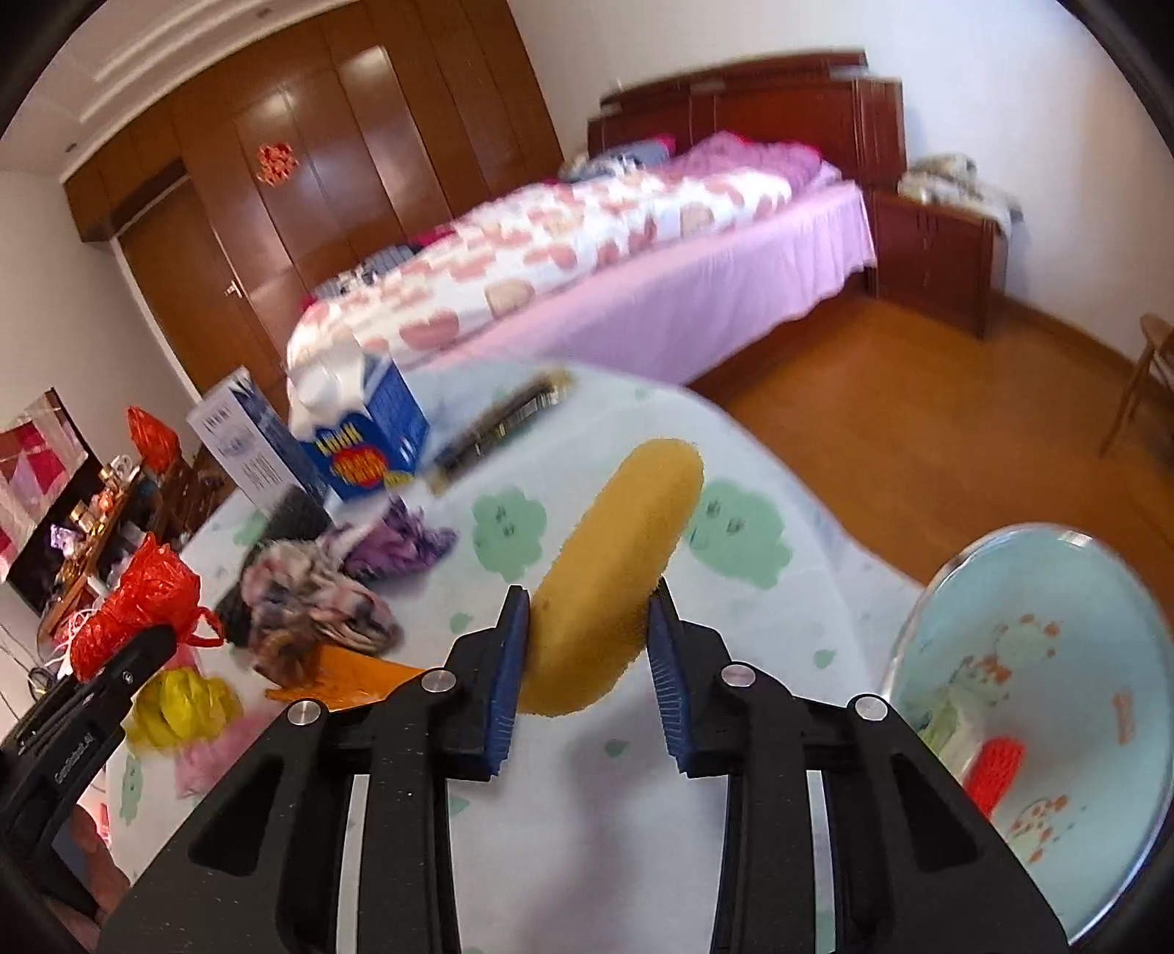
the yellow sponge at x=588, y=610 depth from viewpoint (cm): 10.2
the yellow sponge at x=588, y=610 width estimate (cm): 2.5
